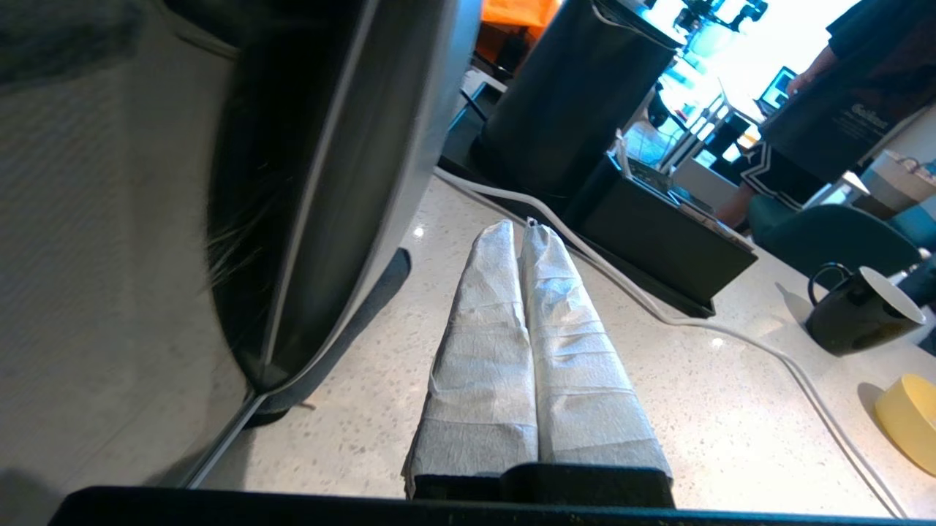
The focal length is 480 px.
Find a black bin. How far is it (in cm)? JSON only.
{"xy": [571, 95], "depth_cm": 44.8}
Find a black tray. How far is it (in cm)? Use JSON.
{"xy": [657, 241], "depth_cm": 47.9}
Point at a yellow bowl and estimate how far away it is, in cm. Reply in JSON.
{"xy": [910, 419], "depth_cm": 51.0}
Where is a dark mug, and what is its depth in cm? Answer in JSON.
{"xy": [855, 307], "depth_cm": 57.2}
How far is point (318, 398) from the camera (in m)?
0.28
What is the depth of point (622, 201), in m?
0.47
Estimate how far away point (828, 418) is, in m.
0.49
